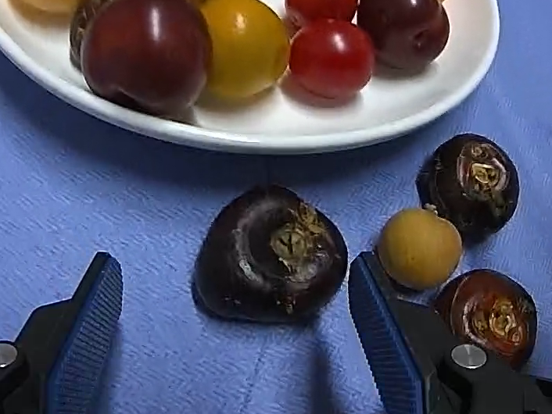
A grasp on the big dark chestnut-like fruit at (271, 262) requires a jaw opening of about four centimetres.
The big dark chestnut-like fruit at (271, 262) sits fourteen centimetres from the camera.
From the dark brown fruit at (489, 311) to the big dark chestnut-like fruit at (271, 262) it is eight centimetres.
